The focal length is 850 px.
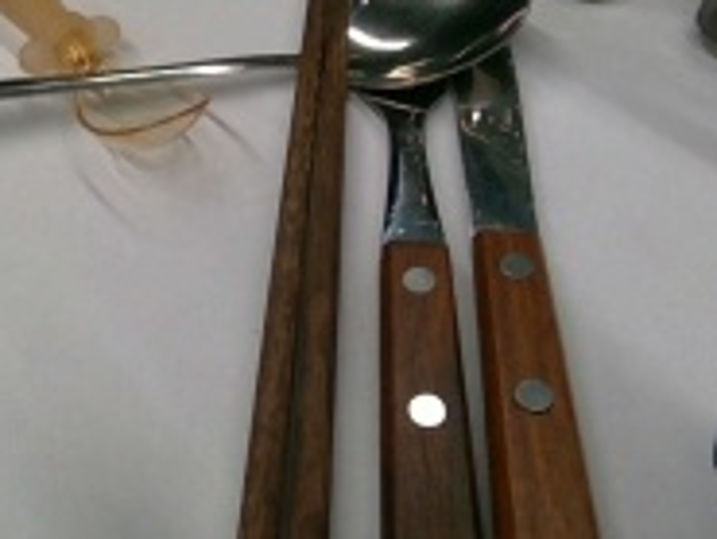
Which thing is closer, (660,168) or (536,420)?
(536,420)

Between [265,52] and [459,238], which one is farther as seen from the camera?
[265,52]

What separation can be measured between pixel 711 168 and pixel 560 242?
40 millimetres

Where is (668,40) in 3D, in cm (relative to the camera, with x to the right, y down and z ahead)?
(7.4, -5.6, 21.7)

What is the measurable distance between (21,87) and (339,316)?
9.3 cm

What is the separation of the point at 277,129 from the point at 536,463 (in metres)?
0.096

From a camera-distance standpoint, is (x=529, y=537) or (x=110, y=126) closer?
(x=529, y=537)

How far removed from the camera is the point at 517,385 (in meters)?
0.145

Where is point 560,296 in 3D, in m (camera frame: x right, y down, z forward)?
(0.037, 0.005, 0.168)

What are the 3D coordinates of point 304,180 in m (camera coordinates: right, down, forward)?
(-0.012, -0.019, 0.175)

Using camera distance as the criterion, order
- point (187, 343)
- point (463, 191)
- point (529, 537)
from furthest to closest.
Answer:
point (463, 191) > point (187, 343) > point (529, 537)

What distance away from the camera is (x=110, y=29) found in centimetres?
20.6

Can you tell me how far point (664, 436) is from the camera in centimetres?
15.1

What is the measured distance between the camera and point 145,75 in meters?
0.193

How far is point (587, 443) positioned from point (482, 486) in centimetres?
2.0

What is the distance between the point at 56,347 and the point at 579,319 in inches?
3.88

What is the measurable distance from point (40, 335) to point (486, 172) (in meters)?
0.096

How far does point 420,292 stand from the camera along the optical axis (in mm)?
156

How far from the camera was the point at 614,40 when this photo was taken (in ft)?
0.711

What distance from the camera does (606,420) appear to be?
0.153 metres

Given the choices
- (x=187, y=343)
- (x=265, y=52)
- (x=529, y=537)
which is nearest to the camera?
(x=529, y=537)

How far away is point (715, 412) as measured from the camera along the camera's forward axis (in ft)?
0.503

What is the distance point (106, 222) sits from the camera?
0.175m
